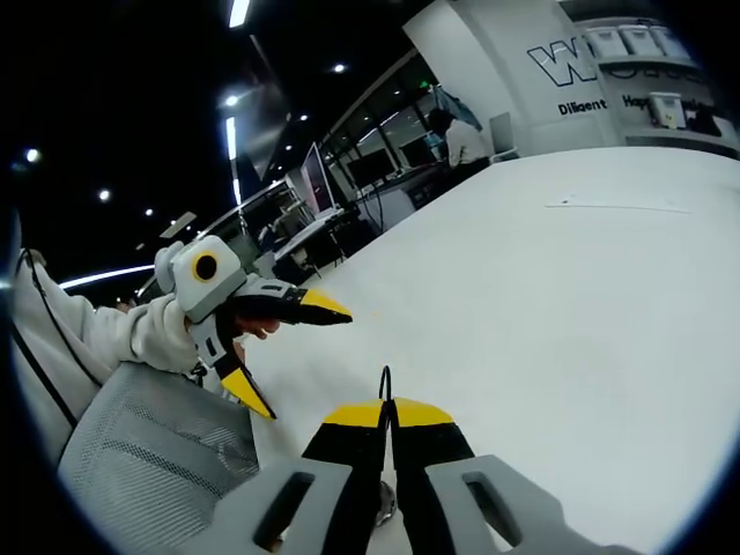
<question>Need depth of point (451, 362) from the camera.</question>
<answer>20.6 cm.</answer>
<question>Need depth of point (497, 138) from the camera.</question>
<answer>170.9 cm.</answer>
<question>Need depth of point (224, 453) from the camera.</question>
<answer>19.7 cm.</answer>
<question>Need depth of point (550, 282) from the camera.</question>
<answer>21.5 cm.</answer>
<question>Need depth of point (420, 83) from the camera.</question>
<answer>250.2 cm.</answer>
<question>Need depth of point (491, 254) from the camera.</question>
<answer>32.2 cm.</answer>
